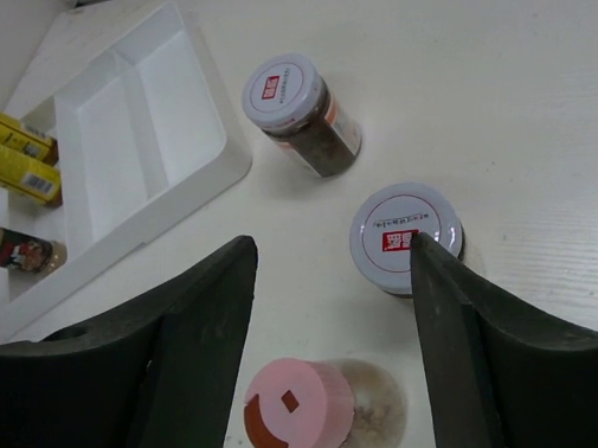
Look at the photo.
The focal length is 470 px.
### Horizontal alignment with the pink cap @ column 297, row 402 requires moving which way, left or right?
From what I can see, left.

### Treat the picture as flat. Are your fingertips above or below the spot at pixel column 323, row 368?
The fingertips appear above the spot at pixel column 323, row 368 in the picture.

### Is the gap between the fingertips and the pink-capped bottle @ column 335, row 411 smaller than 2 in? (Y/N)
N

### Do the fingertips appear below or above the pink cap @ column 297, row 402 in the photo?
The fingertips appear above the pink cap @ column 297, row 402 in the photo.

